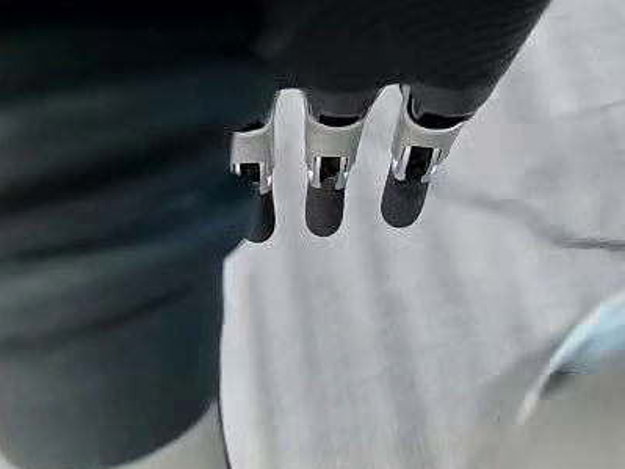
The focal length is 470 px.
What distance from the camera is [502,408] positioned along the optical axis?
48.7cm

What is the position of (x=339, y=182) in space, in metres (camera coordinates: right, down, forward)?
(0.009, -0.018, 0.171)

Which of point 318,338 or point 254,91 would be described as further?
point 318,338

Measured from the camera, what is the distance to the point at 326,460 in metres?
0.530

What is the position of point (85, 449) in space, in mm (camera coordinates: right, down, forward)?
(-30, 28, 59)

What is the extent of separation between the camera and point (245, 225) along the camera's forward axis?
71 millimetres

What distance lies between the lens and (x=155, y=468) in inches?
2.64

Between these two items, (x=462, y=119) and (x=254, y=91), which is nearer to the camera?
(x=254, y=91)

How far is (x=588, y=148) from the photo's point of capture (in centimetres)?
52.6

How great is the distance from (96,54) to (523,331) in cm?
52.7

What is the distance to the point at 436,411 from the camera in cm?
50.6

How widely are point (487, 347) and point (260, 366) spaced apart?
0.268m

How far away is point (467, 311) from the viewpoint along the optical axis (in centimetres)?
52.3

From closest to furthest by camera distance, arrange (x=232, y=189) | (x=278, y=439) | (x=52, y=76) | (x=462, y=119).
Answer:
(x=52, y=76) < (x=232, y=189) < (x=462, y=119) < (x=278, y=439)

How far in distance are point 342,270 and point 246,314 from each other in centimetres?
14.0

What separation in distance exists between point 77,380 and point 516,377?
1.683 ft

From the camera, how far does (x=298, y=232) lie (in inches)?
24.22

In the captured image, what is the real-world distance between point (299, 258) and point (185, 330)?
0.541m

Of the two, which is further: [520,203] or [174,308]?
[520,203]

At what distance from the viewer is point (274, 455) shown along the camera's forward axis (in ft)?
1.810

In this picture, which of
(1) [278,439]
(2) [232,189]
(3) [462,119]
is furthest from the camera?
(1) [278,439]

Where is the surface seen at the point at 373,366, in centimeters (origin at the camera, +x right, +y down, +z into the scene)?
(7.1, 15.2, 54.0)

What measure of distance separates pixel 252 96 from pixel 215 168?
11 millimetres
